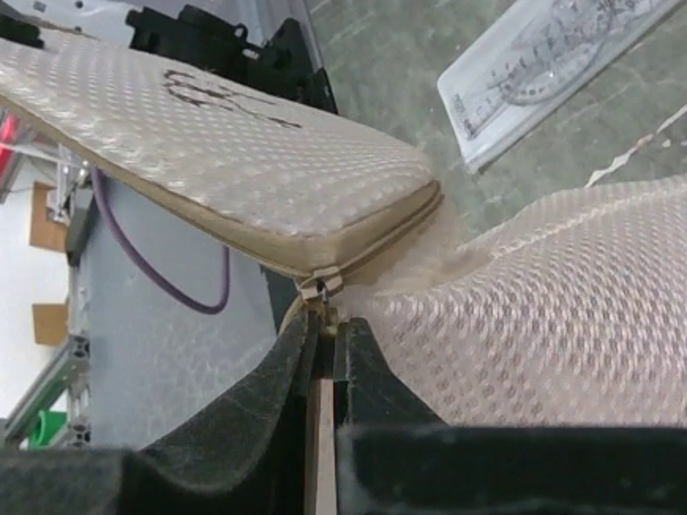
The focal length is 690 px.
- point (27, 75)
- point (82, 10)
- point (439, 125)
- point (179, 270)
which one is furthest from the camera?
point (179, 270)

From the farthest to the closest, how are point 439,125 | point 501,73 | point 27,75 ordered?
1. point 439,125
2. point 501,73
3. point 27,75

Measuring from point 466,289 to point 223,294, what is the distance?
1.438 feet

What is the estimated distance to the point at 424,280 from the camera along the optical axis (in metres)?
0.167

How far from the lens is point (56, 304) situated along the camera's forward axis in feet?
10.377

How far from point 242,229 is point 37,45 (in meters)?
0.080

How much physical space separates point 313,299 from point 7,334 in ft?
10.440

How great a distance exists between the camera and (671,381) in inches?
7.11

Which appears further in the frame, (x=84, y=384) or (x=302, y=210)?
(x=84, y=384)

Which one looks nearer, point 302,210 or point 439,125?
point 302,210

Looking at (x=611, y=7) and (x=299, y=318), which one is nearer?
(x=299, y=318)

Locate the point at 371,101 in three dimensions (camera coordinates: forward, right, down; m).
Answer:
(0.516, 0.022, -0.118)

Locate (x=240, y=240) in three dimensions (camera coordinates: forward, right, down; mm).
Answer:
(143, -21, -4)

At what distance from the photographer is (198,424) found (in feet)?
0.282

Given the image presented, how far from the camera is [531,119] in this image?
0.387 meters

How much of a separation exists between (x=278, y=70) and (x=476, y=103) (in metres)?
0.228

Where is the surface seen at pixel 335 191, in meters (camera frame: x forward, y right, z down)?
(0.149, -0.002, -0.014)

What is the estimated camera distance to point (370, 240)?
0.147m

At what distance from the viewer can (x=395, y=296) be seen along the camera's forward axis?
0.162 meters

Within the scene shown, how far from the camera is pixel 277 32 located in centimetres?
63.8

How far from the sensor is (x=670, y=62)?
328mm

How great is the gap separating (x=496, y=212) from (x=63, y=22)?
1.083 feet

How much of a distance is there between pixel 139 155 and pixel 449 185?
30.7 cm
